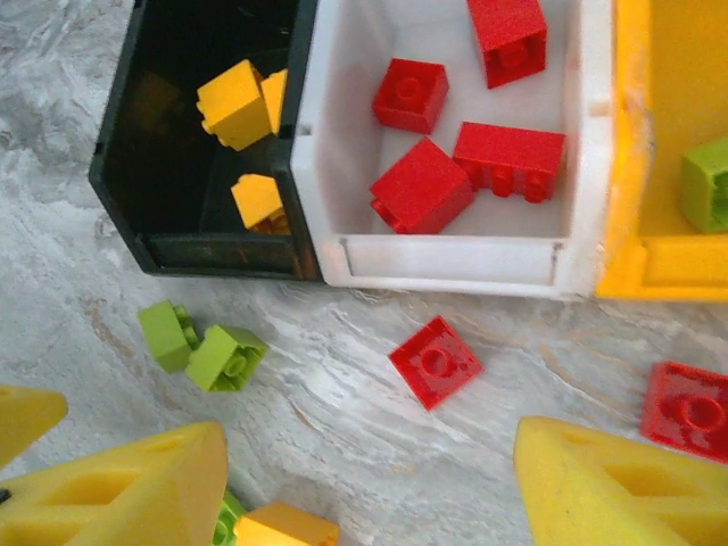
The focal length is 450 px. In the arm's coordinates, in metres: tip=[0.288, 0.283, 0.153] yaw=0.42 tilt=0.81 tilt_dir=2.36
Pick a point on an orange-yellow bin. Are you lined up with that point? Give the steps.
Orange-yellow bin: pixel (637, 273)
Spot straight below the gripper: (470, 422)
Error right in the image ~ 0.073 m
Error up in the image ~ 0.054 m
Image right, in the arm's axes = (cos(yaw), sin(yaw)) = (cos(0.42), sin(0.42)) = (0.913, 0.408)
Image up, in the arm's axes = (-sin(yaw), cos(yaw)) = (-0.408, 0.913)
Move = error right * image right + error up * image up = 0.073 * (0.913, 0.408) + 0.054 * (-0.408, 0.913) = (0.045, 0.079) m
Goal = tip + move = (0.288, 0.283) + (0.045, 0.079) = (0.333, 0.362) m
Distance to move = sqrt(0.045**2 + 0.079**2) = 0.091 m
Lined up (within 0.02 m)? 0.091 >= 0.02, so no
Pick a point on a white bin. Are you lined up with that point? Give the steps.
White bin: pixel (444, 259)
Spot straight below the gripper: (470, 422)
Error right in the image ~ 0.001 m
Error up in the image ~ 0.069 m
Image right, in the arm's axes = (cos(yaw), sin(yaw)) = (cos(0.42), sin(0.42)) = (0.913, 0.408)
Image up, in the arm's axes = (-sin(yaw), cos(yaw)) = (-0.408, 0.913)
Move = error right * image right + error up * image up = 0.001 * (0.913, 0.408) + 0.069 * (-0.408, 0.913) = (-0.027, 0.063) m
Goal = tip + move = (0.288, 0.283) + (-0.027, 0.063) = (0.261, 0.346) m
Distance to move = sqrt((-0.027)**2 + 0.063**2) = 0.069 m
Lined up (within 0.02 m)? 0.069 >= 0.02, so no
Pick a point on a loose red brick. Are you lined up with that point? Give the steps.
Loose red brick: pixel (435, 362)
Spot straight below the gripper: (470, 422)
Error right in the image ~ -0.011 m
Error up in the image ~ 0.028 m
Image right, in the arm's axes = (cos(yaw), sin(yaw)) = (cos(0.42), sin(0.42)) = (0.913, 0.408)
Image up, in the arm's axes = (-sin(yaw), cos(yaw)) = (-0.408, 0.913)
Move = error right * image right + error up * image up = -0.011 * (0.913, 0.408) + 0.028 * (-0.408, 0.913) = (-0.021, 0.021) m
Goal = tip + move = (0.288, 0.283) + (-0.021, 0.021) = (0.267, 0.304) m
Distance to move = sqrt((-0.021)**2 + 0.021**2) = 0.030 m
Lined up (within 0.02 m)? 0.030 >= 0.02, so no
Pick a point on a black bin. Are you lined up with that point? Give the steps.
Black bin: pixel (114, 171)
Spot straight below the gripper: (470, 422)
Error right in the image ~ -0.161 m
Error up in the image ~ 0.129 m
Image right, in the arm's axes = (cos(yaw), sin(yaw)) = (cos(0.42), sin(0.42)) = (0.913, 0.408)
Image up, in the arm's axes = (-sin(yaw), cos(yaw)) = (-0.408, 0.913)
Move = error right * image right + error up * image up = -0.161 * (0.913, 0.408) + 0.129 * (-0.408, 0.913) = (-0.200, 0.052) m
Goal = tip + move = (0.288, 0.283) + (-0.200, 0.052) = (0.088, 0.335) m
Distance to move = sqrt((-0.200)**2 + 0.052**2) = 0.207 m
Lined up (within 0.02 m)? 0.207 >= 0.02, so no
